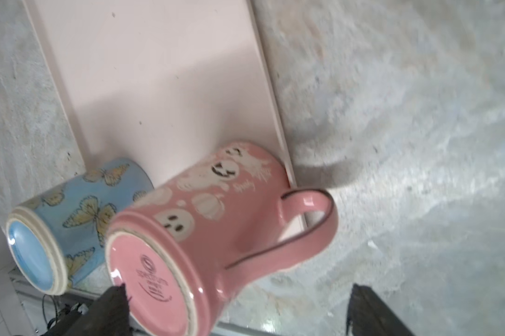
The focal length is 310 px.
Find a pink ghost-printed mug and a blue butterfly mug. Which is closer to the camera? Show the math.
Pink ghost-printed mug: at (192, 242), depth: about 16.9 cm
Blue butterfly mug: at (56, 227), depth: about 26.0 cm
Compare the depths: 16.9 < 26.0
Answer: pink ghost-printed mug
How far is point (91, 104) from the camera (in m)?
0.358
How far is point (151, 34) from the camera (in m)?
0.282
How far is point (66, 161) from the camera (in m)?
0.430
